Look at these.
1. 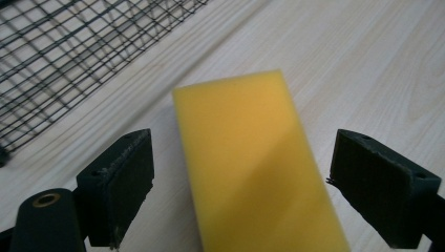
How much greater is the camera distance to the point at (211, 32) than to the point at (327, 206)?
0.07m
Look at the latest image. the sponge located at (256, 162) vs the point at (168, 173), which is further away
the point at (168, 173)
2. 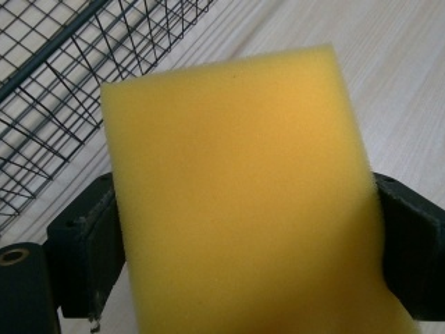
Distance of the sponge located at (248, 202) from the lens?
0.08m
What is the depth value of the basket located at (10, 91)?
0.10m
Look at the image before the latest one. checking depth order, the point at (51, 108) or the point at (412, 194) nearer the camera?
the point at (412, 194)
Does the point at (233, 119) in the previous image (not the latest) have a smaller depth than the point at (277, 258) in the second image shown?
no
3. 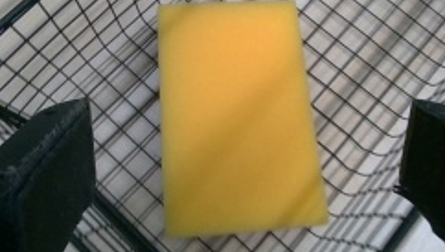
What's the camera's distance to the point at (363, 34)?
0.22m
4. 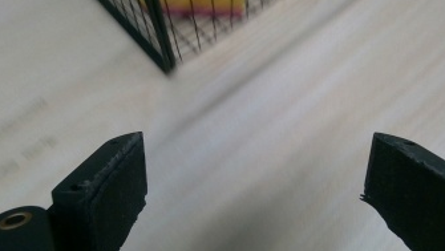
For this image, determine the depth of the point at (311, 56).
0.18m
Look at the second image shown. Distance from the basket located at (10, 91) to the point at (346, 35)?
0.20m
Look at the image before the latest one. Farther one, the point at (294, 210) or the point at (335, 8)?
the point at (335, 8)
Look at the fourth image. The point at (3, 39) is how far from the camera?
0.20m
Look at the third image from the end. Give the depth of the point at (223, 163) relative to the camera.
0.08m
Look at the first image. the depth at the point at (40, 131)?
0.15m
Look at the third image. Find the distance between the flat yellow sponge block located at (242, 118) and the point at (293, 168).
0.03m
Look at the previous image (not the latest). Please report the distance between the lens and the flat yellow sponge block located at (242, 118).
0.17m
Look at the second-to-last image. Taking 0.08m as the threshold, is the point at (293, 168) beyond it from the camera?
yes
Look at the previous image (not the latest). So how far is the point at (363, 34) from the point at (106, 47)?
0.14m
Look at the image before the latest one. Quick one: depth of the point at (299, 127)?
0.17m
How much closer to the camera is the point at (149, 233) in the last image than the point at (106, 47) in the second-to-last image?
0.07m
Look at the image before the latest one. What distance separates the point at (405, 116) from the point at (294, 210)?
0.09m
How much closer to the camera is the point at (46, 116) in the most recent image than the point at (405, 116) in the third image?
0.05m
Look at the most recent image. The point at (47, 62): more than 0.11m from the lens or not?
yes
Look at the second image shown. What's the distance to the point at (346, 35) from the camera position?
0.21m
